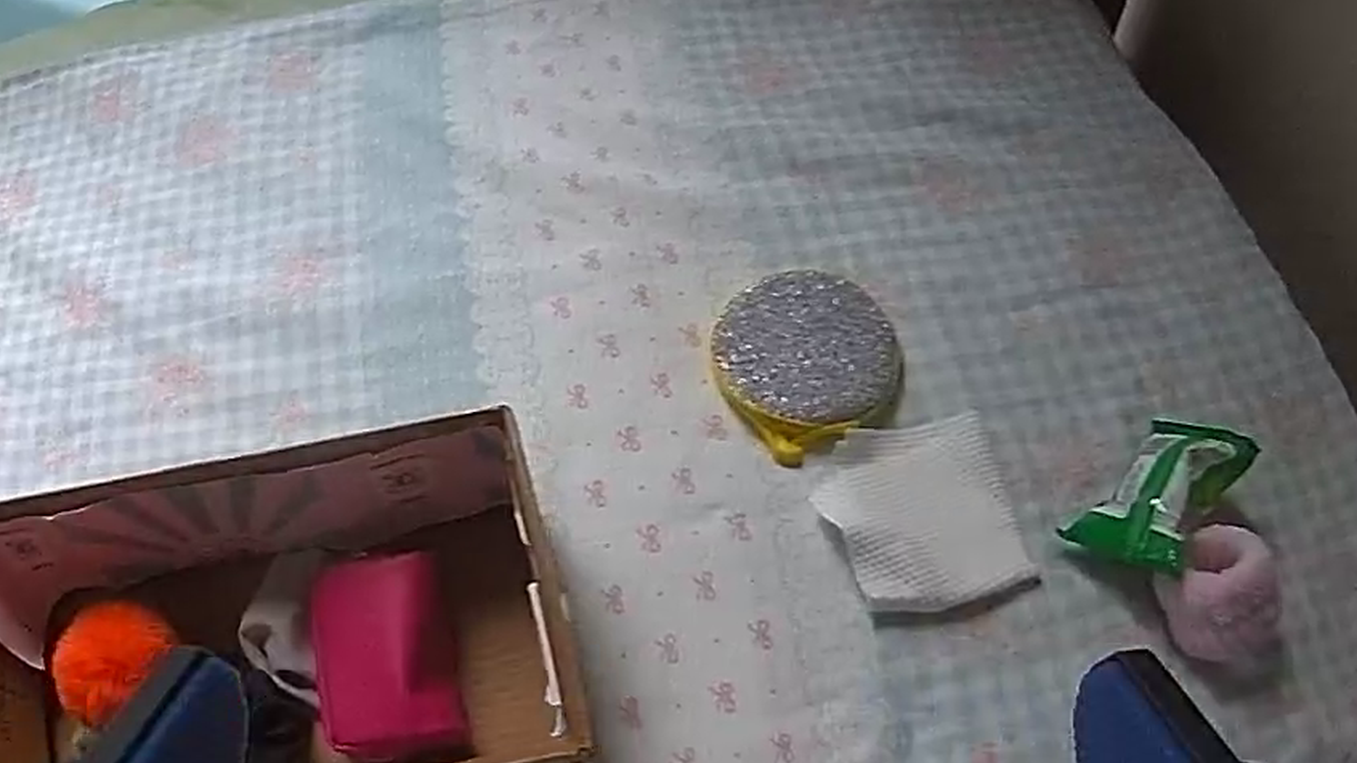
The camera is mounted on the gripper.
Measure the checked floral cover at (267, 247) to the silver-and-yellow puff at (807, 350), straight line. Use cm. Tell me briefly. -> That's roughly 35.5cm.
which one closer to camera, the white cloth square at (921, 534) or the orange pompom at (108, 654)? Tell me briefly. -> The orange pompom.
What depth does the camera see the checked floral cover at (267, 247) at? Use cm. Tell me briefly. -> That's 61.8cm.
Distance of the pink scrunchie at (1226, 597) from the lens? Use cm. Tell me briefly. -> Its depth is about 42.7cm.
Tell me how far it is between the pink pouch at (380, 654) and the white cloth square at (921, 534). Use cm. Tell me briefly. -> Just about 28.3cm.
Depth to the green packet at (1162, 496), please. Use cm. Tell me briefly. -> Around 46.1cm.
